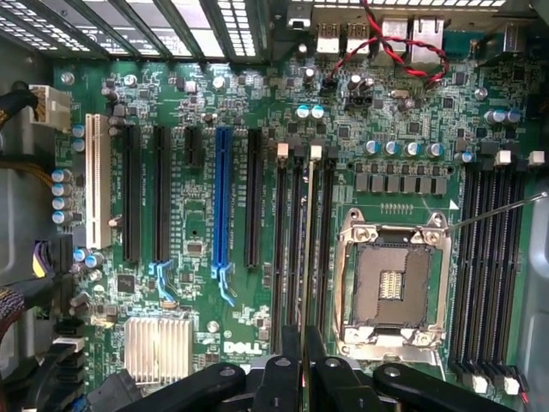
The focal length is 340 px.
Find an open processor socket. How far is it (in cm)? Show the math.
Location: (394, 287)
Edge pixels: (334, 281), (447, 289)
Span in the image = sqrt((447 - 334)^2 + (289 - 281)^2) = 113 px
Actual span ≈ 7.7 cm
Distance from the camera = focal length * actual span / span in the image = 340 * 7.7 / 113 = 23.2 cm
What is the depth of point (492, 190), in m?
0.221
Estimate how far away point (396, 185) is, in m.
0.219
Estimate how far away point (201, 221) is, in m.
0.229
